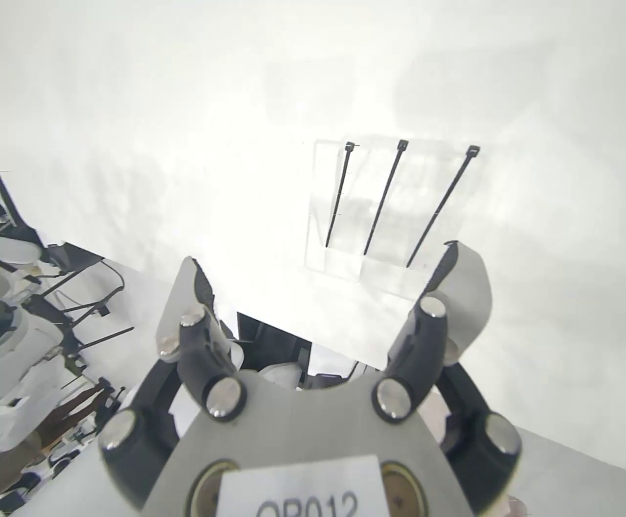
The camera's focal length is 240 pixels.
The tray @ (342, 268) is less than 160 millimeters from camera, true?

No.

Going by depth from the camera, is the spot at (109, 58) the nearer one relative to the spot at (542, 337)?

No.

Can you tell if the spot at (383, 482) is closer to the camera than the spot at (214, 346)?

Yes.

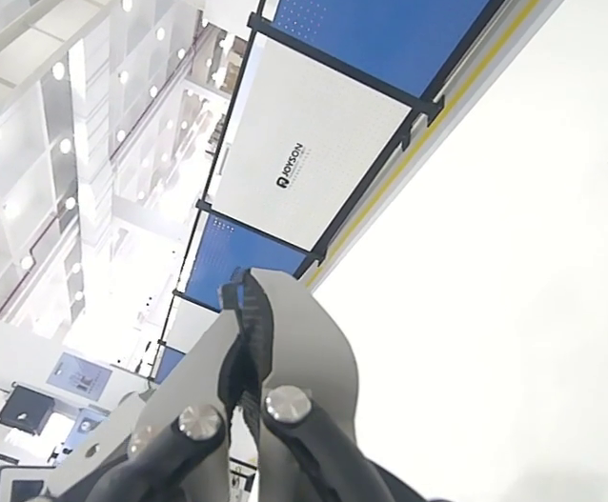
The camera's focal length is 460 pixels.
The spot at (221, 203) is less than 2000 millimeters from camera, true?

No.

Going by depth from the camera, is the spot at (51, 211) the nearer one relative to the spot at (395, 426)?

No.

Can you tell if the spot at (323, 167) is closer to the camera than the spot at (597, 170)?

No.

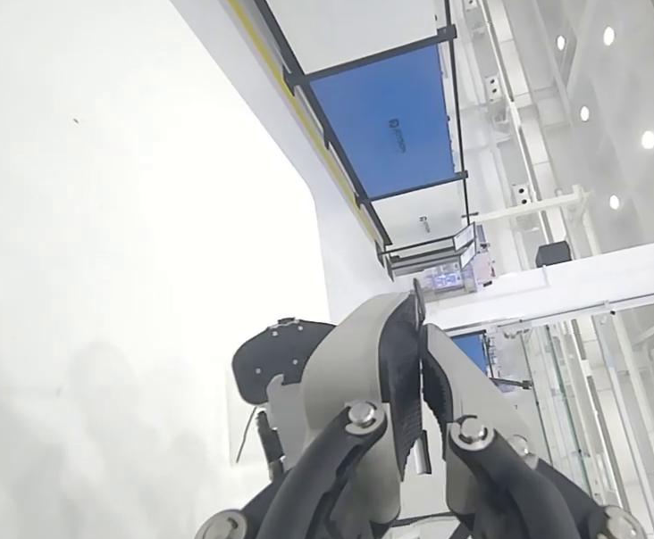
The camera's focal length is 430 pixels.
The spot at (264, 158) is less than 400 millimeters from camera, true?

No.

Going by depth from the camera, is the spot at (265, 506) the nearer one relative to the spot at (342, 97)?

Yes.

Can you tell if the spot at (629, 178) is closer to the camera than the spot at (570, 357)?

Yes.

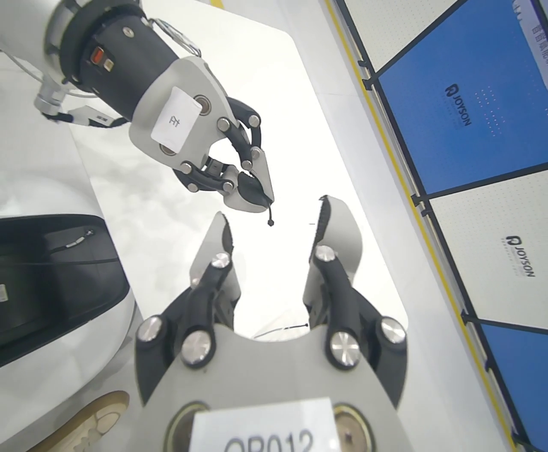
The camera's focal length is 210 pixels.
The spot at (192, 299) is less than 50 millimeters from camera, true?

No.

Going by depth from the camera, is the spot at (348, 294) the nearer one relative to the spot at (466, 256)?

Yes.

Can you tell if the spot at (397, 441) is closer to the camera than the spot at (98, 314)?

Yes.

